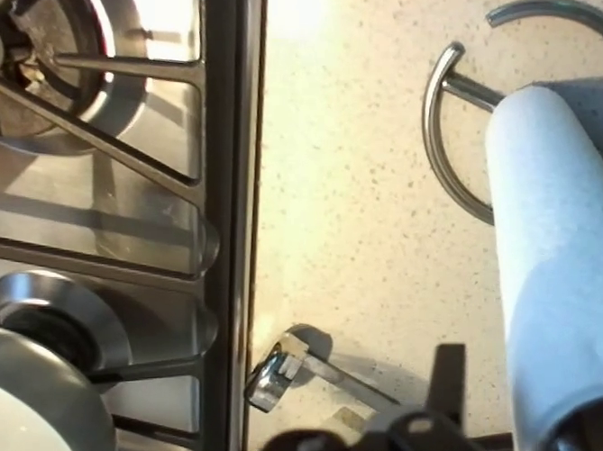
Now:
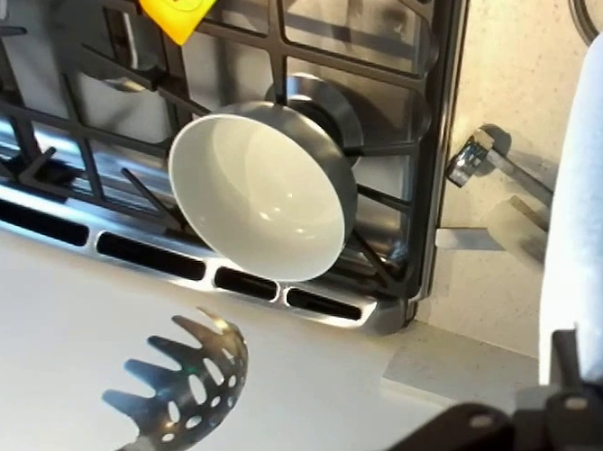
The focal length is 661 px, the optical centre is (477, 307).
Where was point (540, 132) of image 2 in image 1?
[369, 330]
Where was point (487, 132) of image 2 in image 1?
[298, 337]
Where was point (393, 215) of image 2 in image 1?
[178, 447]
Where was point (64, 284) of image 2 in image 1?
out of view
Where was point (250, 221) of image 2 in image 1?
out of view
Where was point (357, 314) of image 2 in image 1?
out of view
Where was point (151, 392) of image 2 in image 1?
out of view
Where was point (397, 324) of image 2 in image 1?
out of view
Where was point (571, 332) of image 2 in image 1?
moved
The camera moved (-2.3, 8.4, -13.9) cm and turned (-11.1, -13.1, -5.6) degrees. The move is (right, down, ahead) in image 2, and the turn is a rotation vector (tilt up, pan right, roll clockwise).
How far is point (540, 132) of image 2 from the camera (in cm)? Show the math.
Match in image 1: (369, 330)
Lens distortion: small
Corrected for the turn = (369, 330) rotated by (11.1, 13.1, 5.6) degrees = (526, 198)
Shift in y = 198 - 132 = 66 px
Pixels from centre = 198 - 307 = -109 px
Depth = (focal length × move down - pixels from centre × move ahead) / shift = (661 × 8.4 - (-109) × (-13.9)) / 66 = (5552.4 - 1515.1) / 66 = 4037.3 / 66 = 61.2 cm
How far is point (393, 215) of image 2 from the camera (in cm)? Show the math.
Match in image 1: (178, 447)
Lens distortion: small
Corrected for the turn = (178, 447) rotated by (11.1, 13.1, 5.6) degrees = (344, 291)
Shift in y = 291 - 215 = 76 px
Pixels from centre = 291 - 307 = -16 px
Depth = (focal length × move down - pixels from centre × move ahead) / shift = (661 × 8.4 - (-16) × (-13.9)) / 76 = (5552.4 - 222.4) / 76 = 5330 / 76 = 70.1 cm
